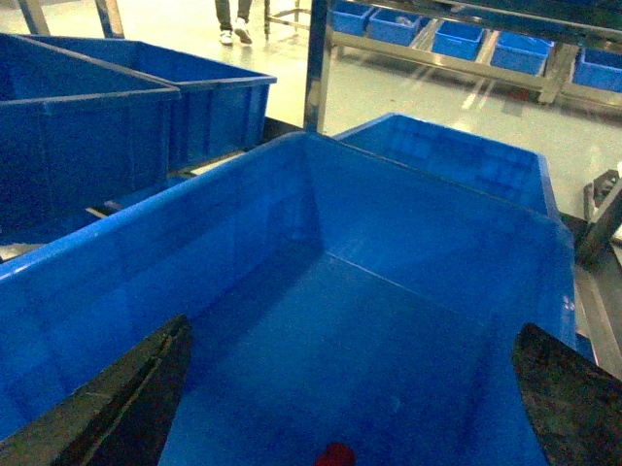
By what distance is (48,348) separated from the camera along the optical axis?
10.48 inches

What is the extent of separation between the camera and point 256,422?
1.157 ft

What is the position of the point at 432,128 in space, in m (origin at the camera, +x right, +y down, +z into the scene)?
(0.252, -0.248, 0.843)

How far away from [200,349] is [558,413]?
0.369 m

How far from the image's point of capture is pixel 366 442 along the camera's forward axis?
1.154 ft

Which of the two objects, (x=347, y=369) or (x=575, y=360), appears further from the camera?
(x=347, y=369)

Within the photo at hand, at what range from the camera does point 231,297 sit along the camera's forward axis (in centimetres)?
46.6

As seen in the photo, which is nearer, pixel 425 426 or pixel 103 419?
pixel 103 419

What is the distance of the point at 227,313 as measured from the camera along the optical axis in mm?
446

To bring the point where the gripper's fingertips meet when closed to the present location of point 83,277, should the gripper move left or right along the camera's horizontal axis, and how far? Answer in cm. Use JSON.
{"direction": "left", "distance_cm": 17.2}

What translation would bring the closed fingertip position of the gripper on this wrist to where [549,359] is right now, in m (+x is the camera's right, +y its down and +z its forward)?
(0.042, 0.003, -0.016)

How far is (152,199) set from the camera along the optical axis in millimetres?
312

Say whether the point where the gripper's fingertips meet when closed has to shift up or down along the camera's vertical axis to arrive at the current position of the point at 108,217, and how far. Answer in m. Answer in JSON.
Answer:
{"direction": "up", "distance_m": 0.041}

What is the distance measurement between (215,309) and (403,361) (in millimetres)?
221

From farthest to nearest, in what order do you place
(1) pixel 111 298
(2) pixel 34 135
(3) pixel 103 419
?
(2) pixel 34 135, (1) pixel 111 298, (3) pixel 103 419

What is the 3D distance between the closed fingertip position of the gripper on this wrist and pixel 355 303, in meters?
0.399

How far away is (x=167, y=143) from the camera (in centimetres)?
70.1

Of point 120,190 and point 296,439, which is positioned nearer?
point 296,439

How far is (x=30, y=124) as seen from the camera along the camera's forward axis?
0.470 meters

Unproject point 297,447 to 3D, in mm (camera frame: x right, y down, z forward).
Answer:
(-17, 180, 340)

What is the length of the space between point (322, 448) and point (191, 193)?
9.95 inches

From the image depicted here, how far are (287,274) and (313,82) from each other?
543 mm

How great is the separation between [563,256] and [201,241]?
341mm

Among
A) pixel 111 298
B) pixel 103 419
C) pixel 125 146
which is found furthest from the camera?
pixel 125 146

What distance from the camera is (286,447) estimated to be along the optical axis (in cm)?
33.9

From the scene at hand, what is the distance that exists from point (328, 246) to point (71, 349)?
0.346 metres

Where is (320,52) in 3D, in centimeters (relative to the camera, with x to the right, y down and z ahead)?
(0.7, -41.0, 83.6)
